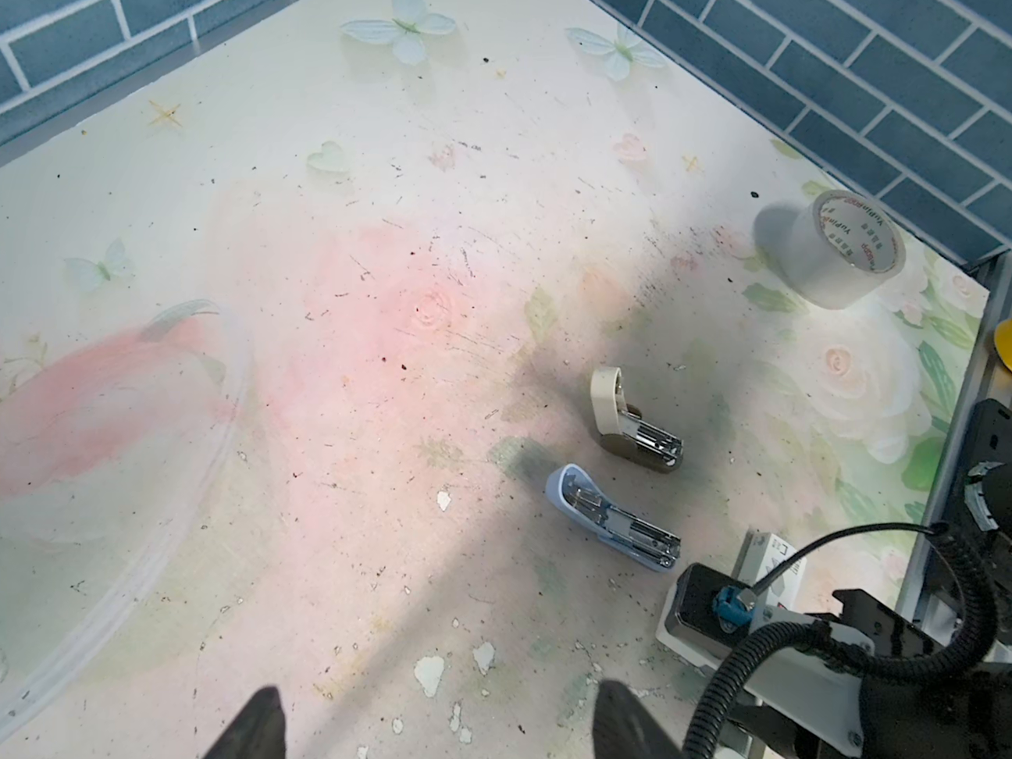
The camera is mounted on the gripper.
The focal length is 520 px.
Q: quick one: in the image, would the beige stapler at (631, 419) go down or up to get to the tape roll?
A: up
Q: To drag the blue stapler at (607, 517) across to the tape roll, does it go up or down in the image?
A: up
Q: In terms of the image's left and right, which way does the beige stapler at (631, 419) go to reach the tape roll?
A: right
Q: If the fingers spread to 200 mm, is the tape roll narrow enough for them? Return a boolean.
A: true
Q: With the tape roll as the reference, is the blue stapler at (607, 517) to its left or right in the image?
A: left
